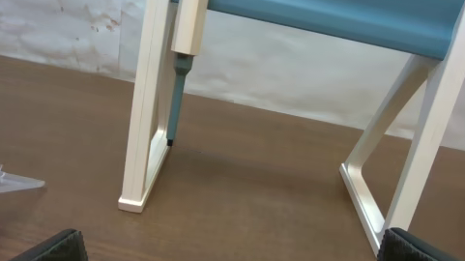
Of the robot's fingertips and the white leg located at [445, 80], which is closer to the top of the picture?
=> the white leg located at [445, 80]
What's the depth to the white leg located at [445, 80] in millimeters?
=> 293 millimetres
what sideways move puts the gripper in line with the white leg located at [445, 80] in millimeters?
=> 194 millimetres right
